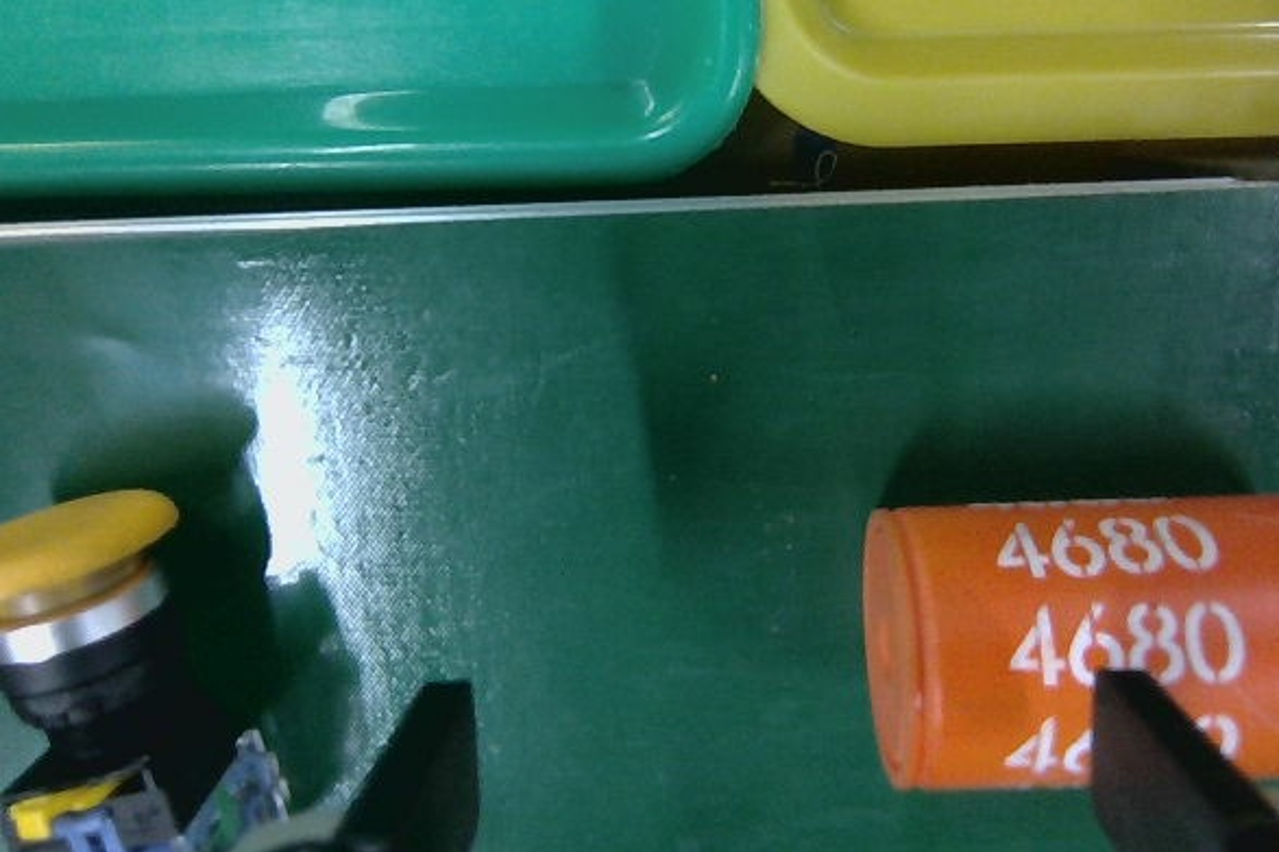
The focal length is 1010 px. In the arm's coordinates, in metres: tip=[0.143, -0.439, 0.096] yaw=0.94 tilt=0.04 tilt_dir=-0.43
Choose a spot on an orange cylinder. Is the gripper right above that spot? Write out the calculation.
Orange cylinder: at (1251, 602)
Spot straight below the gripper: (761, 601)
Gap right in the picture ≈ 0.076 m
Gap up in the picture ≈ 0.012 m
Picture right, in the arm's axes = (cos(yaw), sin(yaw)) = (cos(0.94), sin(0.94)) = (0.590, 0.808)
Picture up, in the arm's axes = (-sin(yaw), cos(yaw)) = (-0.808, 0.590)
Move = gap right * picture right + gap up * picture up = 0.076 * (0.590, 0.808) + 0.012 * (-0.808, 0.590) = (0.035, 0.068) m
Goal = tip + move = (0.143, -0.439) + (0.035, 0.068) = (0.178, -0.371) m
Length of the move = sqrt(0.035^2 + 0.068^2) = 0.076 m
Lined up (within 0.02 m)? 0.076 >= 0.02, so no
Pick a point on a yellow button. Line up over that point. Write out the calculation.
Yellow button: at (59, 548)
Spot straight below the gripper: (761, 601)
Gap right in the picture ≈ -0.119 m
Gap up in the picture ≈ 0.022 m
Picture right, in the arm's axes = (cos(yaw), sin(yaw)) = (cos(0.94), sin(0.94)) = (0.590, 0.808)
Picture up, in the arm's axes = (-sin(yaw), cos(yaw)) = (-0.808, 0.590)
Move = gap right * picture right + gap up * picture up = -0.119 * (0.590, 0.808) + 0.022 * (-0.808, 0.590) = (-0.088, -0.083) m
Goal = tip + move = (0.143, -0.439) + (-0.088, -0.083) = (0.055, -0.522) m
Length of the move = sqrt((-0.088)^2 + (-0.083)^2) = 0.121 m
Lined up before moving (within 0.02 m)? 0.121 >= 0.02, so no
